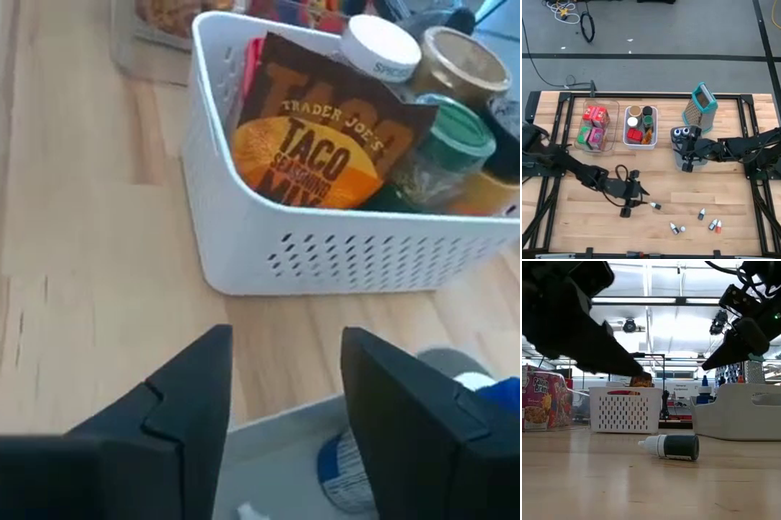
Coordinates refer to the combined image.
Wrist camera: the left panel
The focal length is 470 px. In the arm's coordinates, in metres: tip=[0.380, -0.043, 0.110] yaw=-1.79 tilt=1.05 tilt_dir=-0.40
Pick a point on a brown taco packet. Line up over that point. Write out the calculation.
Brown taco packet: pixel (315, 145)
Spot straight below the gripper: (190, 472)
Error right in the image ≈ 0.033 m
Error up in the image ≈ 0.129 m
Image right, in the arm's axes = (cos(yaw), sin(yaw)) = (cos(-1.79), sin(-1.79)) = (-0.217, -0.976)
Image up, in the arm's axes = (-sin(yaw), cos(yaw)) = (0.976, -0.217)
Move = error right * image right + error up * image up = 0.033 * (-0.217, -0.976) + 0.129 * (0.976, -0.217) = (0.119, -0.060) m
Target = tip + move = (0.380, -0.043) + (0.119, -0.060) = (0.499, -0.103) m
Length of the move = sqrt(0.119^2 + (-0.060)^2) = 0.133 m
Lined up before moving (within 0.02 m)? 0.133 >= 0.02, so no
